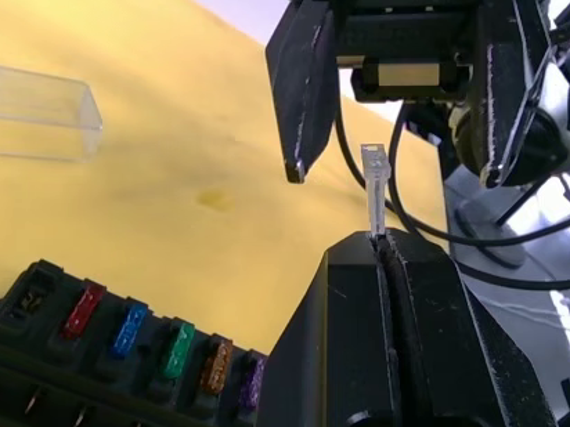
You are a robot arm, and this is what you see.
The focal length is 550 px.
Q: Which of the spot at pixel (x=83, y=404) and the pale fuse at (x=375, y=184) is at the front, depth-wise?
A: the pale fuse at (x=375, y=184)
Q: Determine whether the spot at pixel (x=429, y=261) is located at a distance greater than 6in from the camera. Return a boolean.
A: false
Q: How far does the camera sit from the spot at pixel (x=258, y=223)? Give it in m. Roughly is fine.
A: 0.31m
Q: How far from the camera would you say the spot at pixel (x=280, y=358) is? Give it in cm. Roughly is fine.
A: 7cm
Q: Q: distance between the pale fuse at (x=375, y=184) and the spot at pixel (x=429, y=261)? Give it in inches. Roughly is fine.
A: 1in
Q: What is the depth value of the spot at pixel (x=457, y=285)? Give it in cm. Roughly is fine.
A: 7cm
